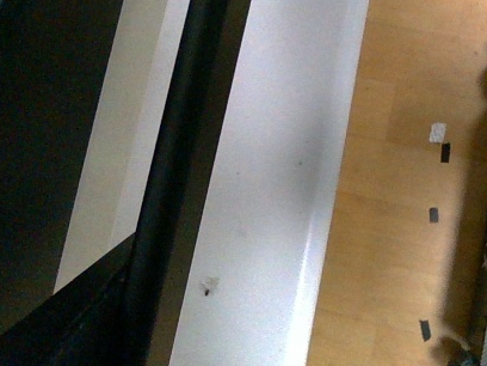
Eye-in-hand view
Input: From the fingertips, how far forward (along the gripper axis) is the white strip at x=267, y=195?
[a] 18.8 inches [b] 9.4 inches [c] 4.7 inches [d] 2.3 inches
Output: c
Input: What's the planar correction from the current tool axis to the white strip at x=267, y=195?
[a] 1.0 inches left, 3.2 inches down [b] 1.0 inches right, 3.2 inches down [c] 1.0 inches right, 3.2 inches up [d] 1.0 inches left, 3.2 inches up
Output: a
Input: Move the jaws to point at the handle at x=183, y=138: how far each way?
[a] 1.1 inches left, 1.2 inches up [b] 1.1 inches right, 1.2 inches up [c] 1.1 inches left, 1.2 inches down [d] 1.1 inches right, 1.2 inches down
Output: a
